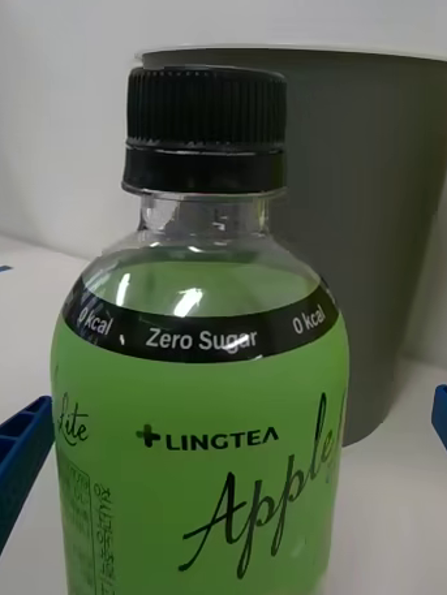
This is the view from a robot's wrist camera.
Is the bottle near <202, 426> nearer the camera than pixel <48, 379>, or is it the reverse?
the bottle near <202, 426>
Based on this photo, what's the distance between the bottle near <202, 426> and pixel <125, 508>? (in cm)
~2.3 cm
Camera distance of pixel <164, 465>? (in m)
~0.087 m
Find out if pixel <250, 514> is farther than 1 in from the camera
yes
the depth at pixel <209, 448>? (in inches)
~3.4 in
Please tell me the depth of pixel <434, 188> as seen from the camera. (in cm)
~27.7 cm
